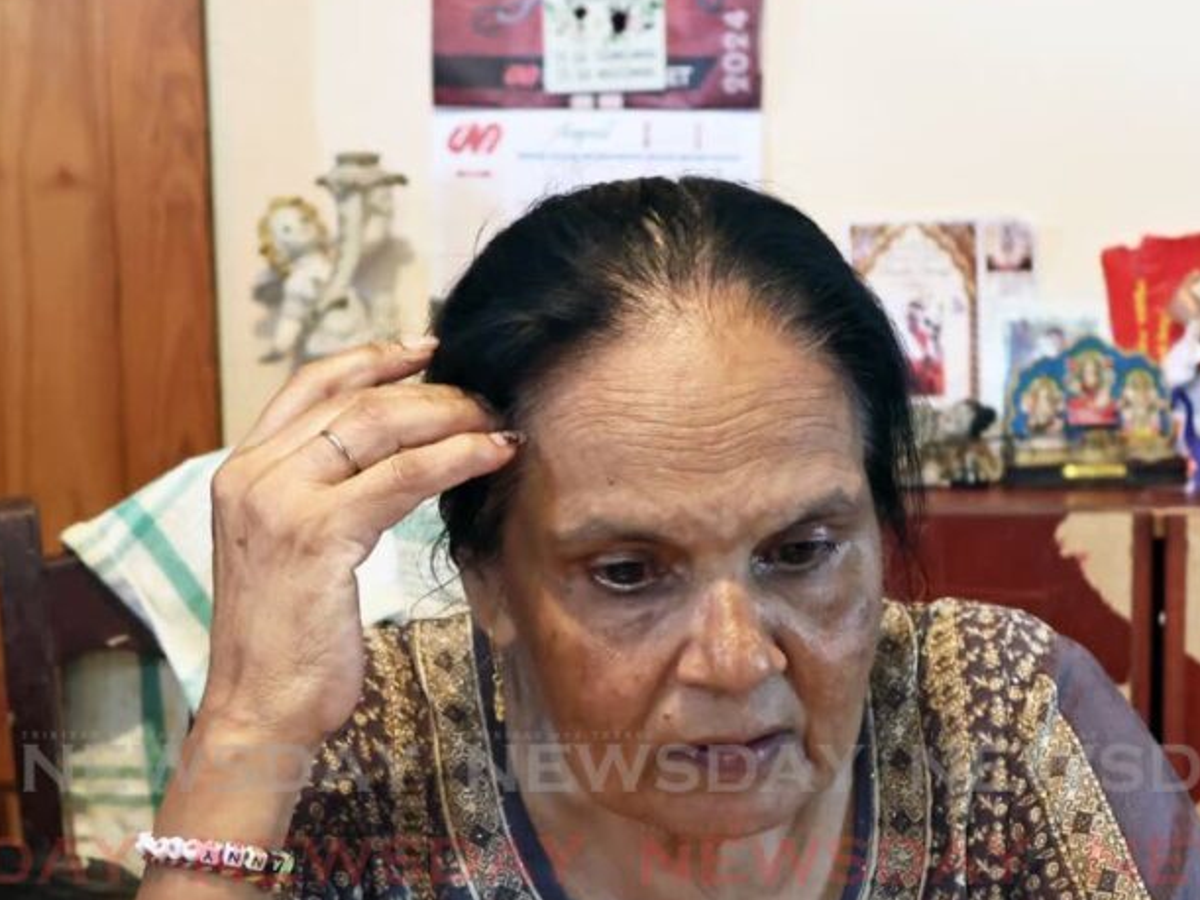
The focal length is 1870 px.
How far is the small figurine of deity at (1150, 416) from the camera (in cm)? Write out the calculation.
Edge pixels: (1140, 355), (1149, 465)
Real size ≈ 13.3 cm
Size in pixels = √((1149 - 1140)² + (465 - 355)²) = 110 px
Depth = focal length × real size / size in pixels = 1870 × 13.3 / 110 = 226.1 cm
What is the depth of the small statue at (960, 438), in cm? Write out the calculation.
Edge pixels: (917, 443), (1003, 443)
Real size ≈ 10.1 cm
Size in pixels = 1003 - 917 = 86 px
Depth = focal length × real size / size in pixels = 1870 × 10.1 / 86 = 219.6 cm
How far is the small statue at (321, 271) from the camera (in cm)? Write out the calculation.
Edge pixels: (336, 155), (335, 353)
Real size ≈ 25.2 cm
Size in pixels = √((336 - 335)² + (353 - 155)²) = 198 px
Depth = focal length × real size / size in pixels = 1870 × 25.2 / 198 = 238.0 cm
